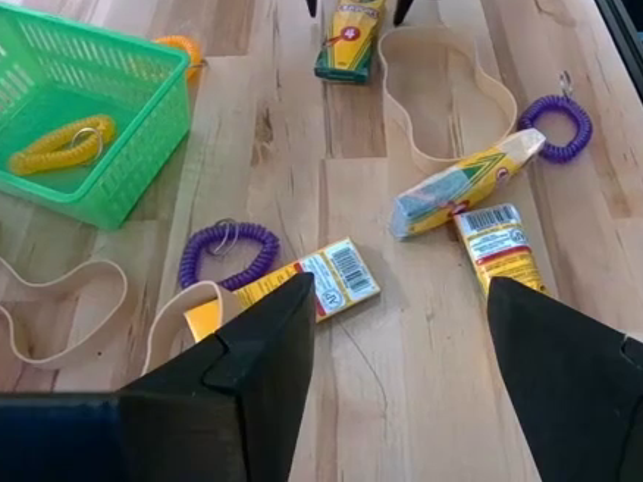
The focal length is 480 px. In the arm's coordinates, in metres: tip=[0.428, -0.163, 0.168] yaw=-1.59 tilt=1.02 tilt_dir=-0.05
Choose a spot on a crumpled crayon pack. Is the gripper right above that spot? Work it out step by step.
Crumpled crayon pack: at (463, 187)
Spot straight below the gripper: (367, 452)
Error right in the image ≈ 0.051 m
Error up in the image ≈ 0.122 m
Image right, in the arm's axes = (cos(yaw), sin(yaw)) = (cos(-1.59), sin(-1.59)) = (-0.019, -1.000)
Image up, in the arm's axes = (-sin(yaw), cos(yaw)) = (1.000, -0.019)
Move = error right × image right + error up × image up = 0.051 × (-0.019, -1.000) + 0.122 × (1.000, -0.019) = (0.121, -0.053) m
Target = tip + move = (0.428, -0.163) + (0.121, -0.053) = (0.549, -0.216) m
Length of the move = √(0.121² + (-0.053)²) = 0.132 m
Lined up (within 0.02 m)? 0.132 ≥ 0.02, so no
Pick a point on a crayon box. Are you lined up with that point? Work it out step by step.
Crayon box: at (498, 244)
Spot straight below the gripper: (367, 452)
Error right in the image ≈ 0.068 m
Error up in the image ≈ 0.094 m
Image right, in the arm's axes = (cos(yaw), sin(yaw)) = (cos(-1.59), sin(-1.59)) = (-0.019, -1.000)
Image up, in the arm's axes = (-sin(yaw), cos(yaw)) = (1.000, -0.019)
Move = error right × image right + error up × image up = 0.068 × (-0.019, -1.000) + 0.094 × (1.000, -0.019) = (0.093, -0.070) m
Target = tip + move = (0.428, -0.163) + (0.093, -0.070) = (0.521, -0.233) m
Length of the move = √(0.093² + (-0.070)²) = 0.116 m
Lined up (within 0.02 m)? 0.116 ≥ 0.02, so no
